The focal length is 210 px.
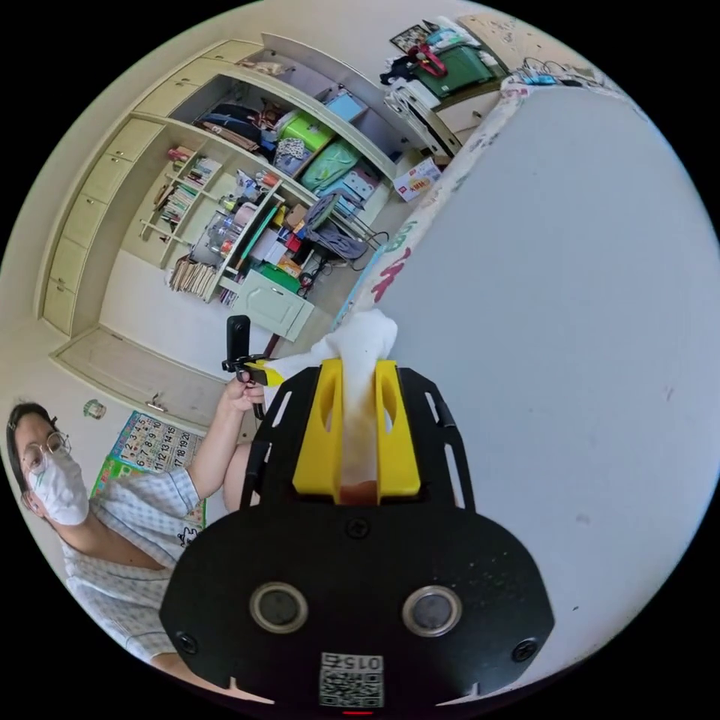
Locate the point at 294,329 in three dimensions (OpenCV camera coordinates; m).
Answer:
(-0.882, -0.451, 2.634)

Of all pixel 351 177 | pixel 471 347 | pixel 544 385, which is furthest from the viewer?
pixel 351 177

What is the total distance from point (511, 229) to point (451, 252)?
0.368 feet

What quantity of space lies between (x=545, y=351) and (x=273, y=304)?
2.632 m

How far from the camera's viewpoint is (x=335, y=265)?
2647 millimetres

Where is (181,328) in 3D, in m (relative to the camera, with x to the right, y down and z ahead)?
(-2.600, -0.522, 2.362)

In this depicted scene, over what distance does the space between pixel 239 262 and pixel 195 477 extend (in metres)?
2.440

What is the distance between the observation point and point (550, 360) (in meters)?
0.152

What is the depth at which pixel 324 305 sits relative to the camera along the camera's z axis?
7.999ft

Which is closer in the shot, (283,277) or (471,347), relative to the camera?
(471,347)

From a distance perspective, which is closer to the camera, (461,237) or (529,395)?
(529,395)

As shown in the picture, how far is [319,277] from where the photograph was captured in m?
2.990

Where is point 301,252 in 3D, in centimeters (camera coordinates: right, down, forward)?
(-86.3, -157.8, 266.6)

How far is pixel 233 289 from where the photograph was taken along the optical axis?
212.3cm

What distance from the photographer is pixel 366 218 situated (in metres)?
2.313

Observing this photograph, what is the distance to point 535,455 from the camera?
136 mm

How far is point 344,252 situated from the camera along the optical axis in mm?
2108

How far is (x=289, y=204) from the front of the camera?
2.145 m

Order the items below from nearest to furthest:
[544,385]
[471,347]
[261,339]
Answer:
1. [544,385]
2. [471,347]
3. [261,339]

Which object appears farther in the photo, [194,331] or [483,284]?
[194,331]

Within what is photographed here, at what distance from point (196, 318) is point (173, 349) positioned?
618 mm

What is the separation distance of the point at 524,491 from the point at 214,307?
3374mm

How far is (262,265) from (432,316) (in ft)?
9.336
